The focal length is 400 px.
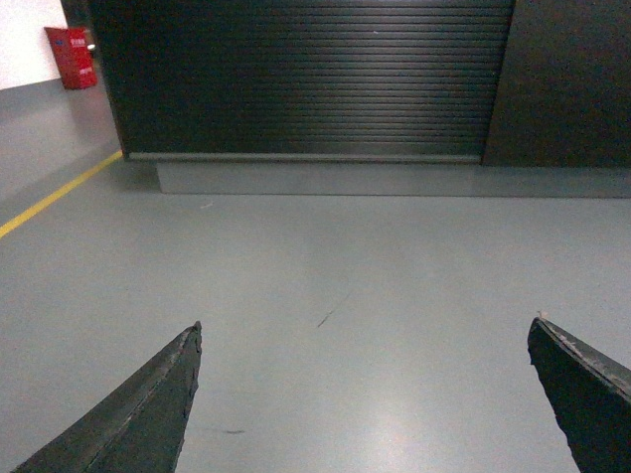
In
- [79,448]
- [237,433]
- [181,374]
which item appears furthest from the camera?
[237,433]

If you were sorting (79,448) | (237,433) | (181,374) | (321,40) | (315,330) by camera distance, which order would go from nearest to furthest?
(79,448) < (181,374) < (237,433) < (315,330) < (321,40)

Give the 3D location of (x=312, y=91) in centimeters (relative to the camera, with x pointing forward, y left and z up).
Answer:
(141.2, 1.0, 51.0)

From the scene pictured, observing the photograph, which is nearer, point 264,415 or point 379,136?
point 264,415

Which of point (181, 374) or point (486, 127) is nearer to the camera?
point (181, 374)

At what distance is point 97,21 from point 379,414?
1.48m

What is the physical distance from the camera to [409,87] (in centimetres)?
138.1

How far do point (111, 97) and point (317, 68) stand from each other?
77.1 cm

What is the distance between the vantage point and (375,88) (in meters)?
1.39

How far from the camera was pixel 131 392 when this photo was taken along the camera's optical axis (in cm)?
7.6

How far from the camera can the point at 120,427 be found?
6.8 centimetres

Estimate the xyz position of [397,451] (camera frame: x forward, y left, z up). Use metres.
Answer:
(0.675, -0.143, -0.373)

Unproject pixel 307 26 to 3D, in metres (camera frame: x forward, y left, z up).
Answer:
(1.316, 0.026, 0.691)

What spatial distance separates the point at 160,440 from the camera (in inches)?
3.13

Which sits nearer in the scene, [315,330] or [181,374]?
[181,374]

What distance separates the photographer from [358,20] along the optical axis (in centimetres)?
129.3

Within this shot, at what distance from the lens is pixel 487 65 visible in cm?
132.9

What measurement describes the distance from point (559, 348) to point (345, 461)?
0.68 meters

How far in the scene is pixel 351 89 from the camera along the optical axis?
55.03 inches

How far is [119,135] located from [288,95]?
27.29 inches

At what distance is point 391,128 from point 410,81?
0.17 m

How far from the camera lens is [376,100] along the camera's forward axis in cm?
140.8

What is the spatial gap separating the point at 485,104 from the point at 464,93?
8.6 centimetres
